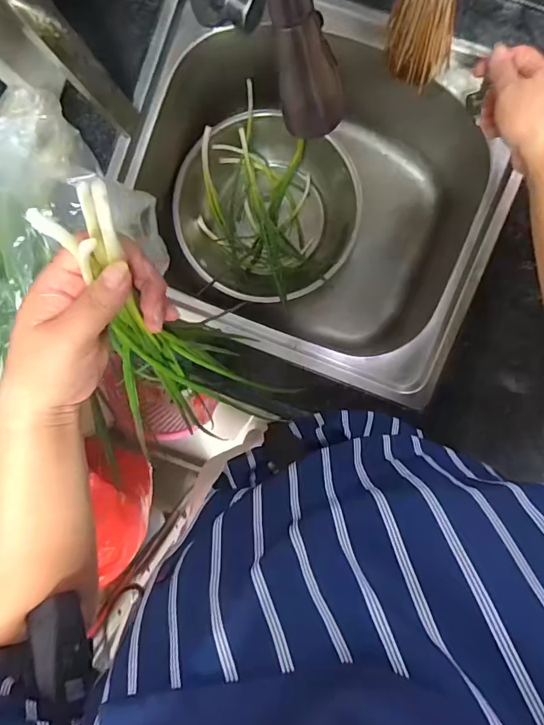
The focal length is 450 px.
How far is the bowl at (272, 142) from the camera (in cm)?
69.4
